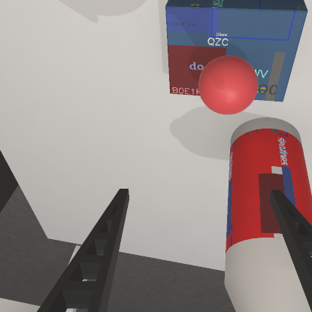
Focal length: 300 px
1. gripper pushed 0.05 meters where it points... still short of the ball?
yes
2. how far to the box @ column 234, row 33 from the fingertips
I'd put it at 0.116 meters.
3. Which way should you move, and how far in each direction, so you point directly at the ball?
0.021 meters to the right and 0.027 meters up, roughly.
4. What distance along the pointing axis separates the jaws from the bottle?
0.040 meters along the approach axis.
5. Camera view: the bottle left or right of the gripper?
That's right.
